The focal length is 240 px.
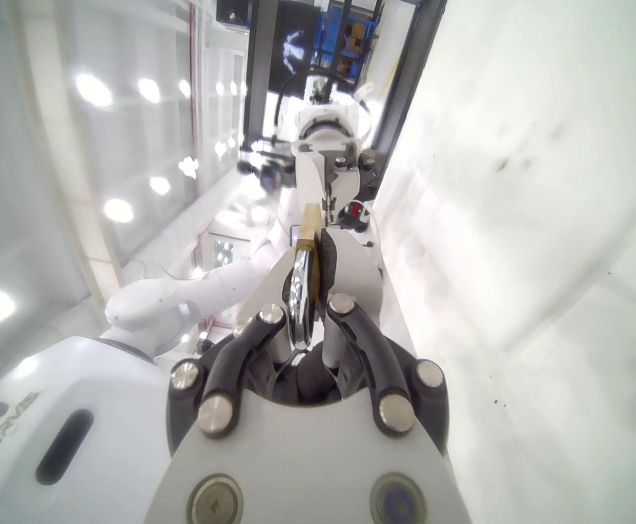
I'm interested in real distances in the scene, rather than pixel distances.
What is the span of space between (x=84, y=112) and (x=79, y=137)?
372 mm

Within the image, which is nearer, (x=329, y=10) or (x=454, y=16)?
(x=454, y=16)

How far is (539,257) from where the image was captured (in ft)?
0.509

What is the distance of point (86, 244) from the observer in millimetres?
3237

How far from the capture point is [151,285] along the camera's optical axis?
43.0cm

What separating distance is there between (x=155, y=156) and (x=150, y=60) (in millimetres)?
1383

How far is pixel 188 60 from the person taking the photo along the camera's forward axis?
392.8 cm

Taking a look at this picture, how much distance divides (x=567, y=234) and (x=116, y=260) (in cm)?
460.7

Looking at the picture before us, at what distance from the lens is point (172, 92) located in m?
3.849

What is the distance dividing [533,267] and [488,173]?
101 millimetres

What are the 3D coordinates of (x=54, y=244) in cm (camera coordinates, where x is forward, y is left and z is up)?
(304.0, 360.8, 9.0)

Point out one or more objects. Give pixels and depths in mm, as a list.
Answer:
- chrome shackle (300,297): 91 mm

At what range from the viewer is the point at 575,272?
0.131 metres

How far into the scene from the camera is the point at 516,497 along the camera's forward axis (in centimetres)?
13.2

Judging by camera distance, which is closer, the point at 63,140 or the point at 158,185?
the point at 63,140

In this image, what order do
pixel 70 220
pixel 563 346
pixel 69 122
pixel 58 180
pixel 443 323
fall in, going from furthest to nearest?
pixel 70 220, pixel 58 180, pixel 69 122, pixel 443 323, pixel 563 346

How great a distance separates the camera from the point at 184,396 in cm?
6.6

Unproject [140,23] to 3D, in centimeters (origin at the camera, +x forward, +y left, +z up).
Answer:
(296.1, 241.5, 312.8)
